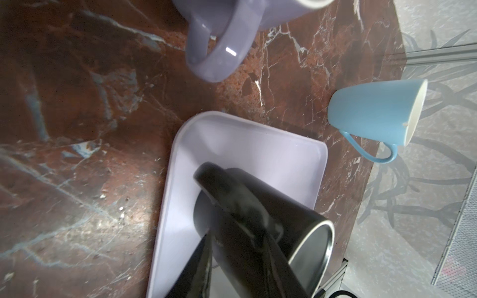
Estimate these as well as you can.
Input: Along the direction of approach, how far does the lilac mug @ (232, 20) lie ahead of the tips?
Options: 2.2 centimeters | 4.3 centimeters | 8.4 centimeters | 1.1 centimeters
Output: 2.2 centimeters
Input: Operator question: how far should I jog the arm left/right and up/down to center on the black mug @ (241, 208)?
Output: right: 0.2 centimeters, then up: 1.4 centimeters
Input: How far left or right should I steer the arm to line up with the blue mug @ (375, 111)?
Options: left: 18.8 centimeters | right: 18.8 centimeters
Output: right: 18.8 centimeters
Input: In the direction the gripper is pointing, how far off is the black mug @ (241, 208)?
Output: 1.1 centimeters
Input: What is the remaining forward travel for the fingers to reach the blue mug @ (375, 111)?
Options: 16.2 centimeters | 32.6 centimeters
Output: 16.2 centimeters
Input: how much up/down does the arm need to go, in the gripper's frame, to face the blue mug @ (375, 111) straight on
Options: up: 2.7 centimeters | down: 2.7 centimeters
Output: up: 2.7 centimeters
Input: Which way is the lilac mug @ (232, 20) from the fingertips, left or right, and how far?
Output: left: 0.2 centimeters
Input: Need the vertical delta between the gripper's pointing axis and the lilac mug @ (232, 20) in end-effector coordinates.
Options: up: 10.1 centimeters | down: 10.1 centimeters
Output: up: 10.1 centimeters
